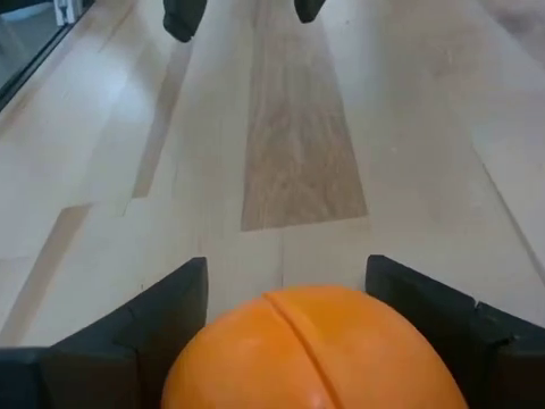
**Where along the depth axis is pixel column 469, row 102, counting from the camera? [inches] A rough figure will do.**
6 inches

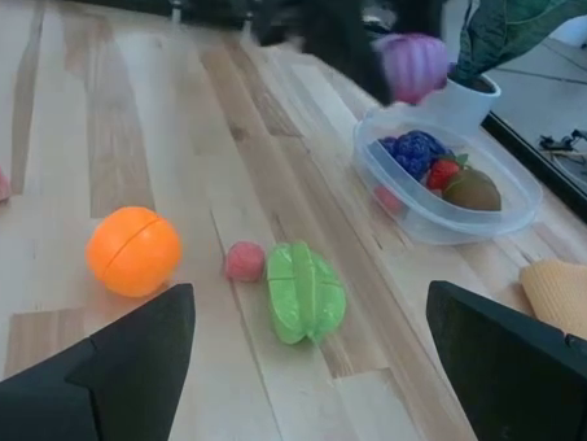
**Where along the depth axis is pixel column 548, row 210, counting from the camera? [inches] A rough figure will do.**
20 inches

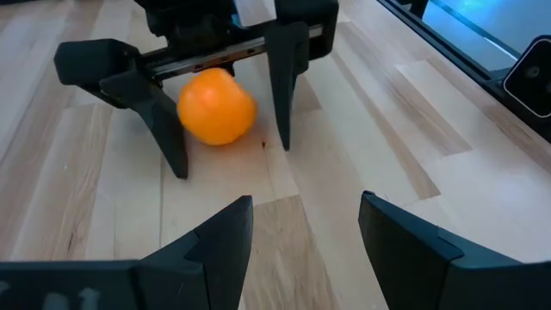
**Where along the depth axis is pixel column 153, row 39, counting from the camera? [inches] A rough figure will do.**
13 inches

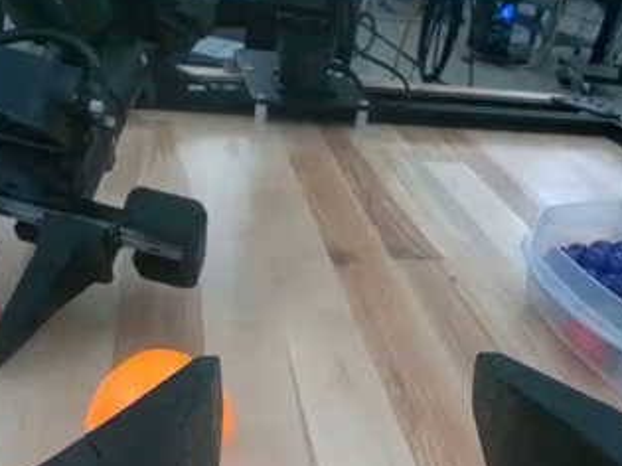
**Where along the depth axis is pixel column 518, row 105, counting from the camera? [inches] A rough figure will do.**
31 inches

